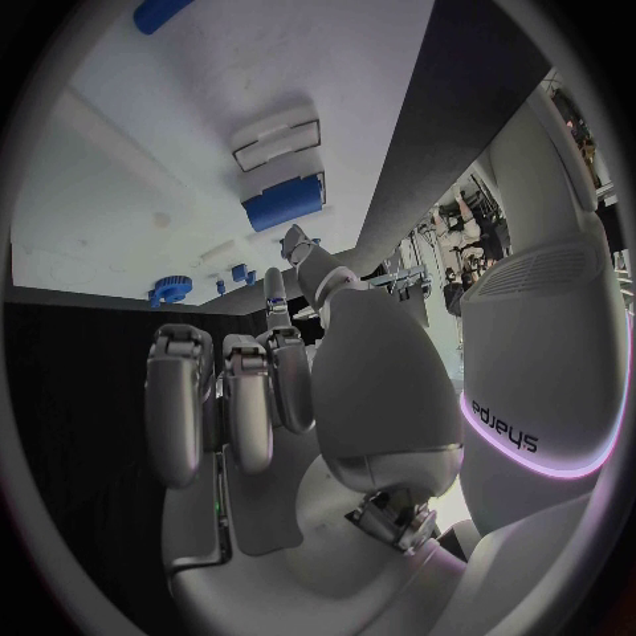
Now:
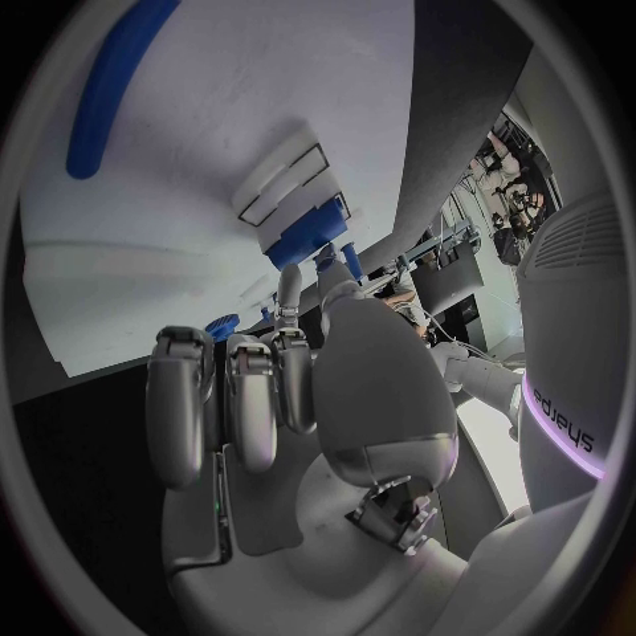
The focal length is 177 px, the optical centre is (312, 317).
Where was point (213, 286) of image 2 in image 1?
[179, 230]
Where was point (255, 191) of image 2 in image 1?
[255, 135]
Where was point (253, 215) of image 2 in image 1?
[245, 159]
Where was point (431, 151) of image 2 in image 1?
[403, 178]
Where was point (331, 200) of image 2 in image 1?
[314, 176]
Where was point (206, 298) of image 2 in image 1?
[167, 241]
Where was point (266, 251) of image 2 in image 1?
[245, 202]
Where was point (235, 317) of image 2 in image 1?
[188, 281]
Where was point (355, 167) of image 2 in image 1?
[338, 162]
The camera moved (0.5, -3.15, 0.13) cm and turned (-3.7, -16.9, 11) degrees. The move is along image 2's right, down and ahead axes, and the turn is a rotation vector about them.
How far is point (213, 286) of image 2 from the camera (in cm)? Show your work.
In image 1: (179, 230)
Lens distortion: too large to triangulate
Depth ~ 16.8 cm
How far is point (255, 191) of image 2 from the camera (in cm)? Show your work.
In image 1: (255, 135)
Lens distortion: too large to triangulate
Depth ~ 8.5 cm
